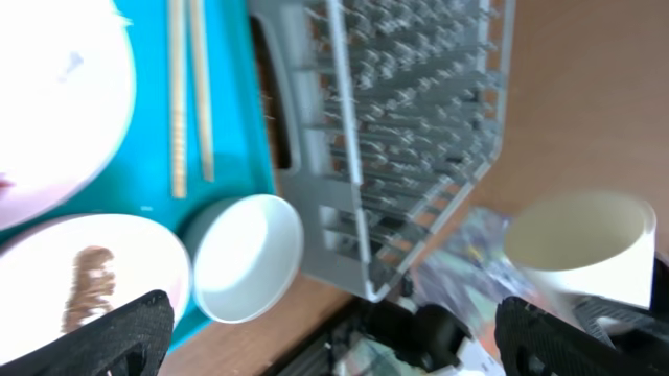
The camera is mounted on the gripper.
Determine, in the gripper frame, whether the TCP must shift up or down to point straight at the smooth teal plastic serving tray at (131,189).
down
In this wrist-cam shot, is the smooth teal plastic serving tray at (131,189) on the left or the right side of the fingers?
left
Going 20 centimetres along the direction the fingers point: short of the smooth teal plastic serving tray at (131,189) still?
no
